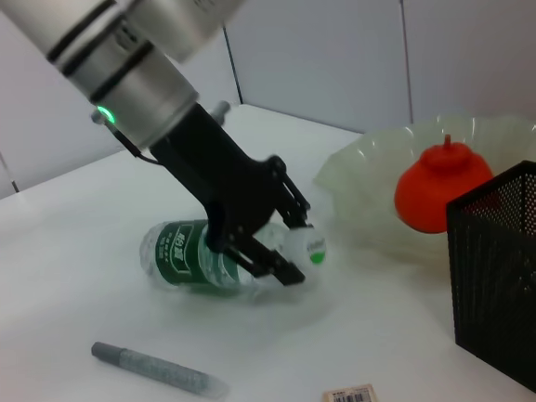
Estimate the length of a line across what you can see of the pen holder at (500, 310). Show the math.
Real size ≈ 11.7 cm
Edges: (491, 180), (491, 364)
Size in pixels = 364 - 180 = 184 px
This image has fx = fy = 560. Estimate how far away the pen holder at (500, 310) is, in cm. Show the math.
Depth = focal length × real size / size in pixels = 560 × 11.7 / 184 = 35.6 cm
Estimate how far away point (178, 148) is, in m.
0.37
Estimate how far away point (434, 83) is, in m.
0.61
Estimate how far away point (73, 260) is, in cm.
62.2
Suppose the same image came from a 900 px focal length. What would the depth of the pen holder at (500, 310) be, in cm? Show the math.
Depth = focal length × real size / size in pixels = 900 × 11.7 / 184 = 57.2 cm
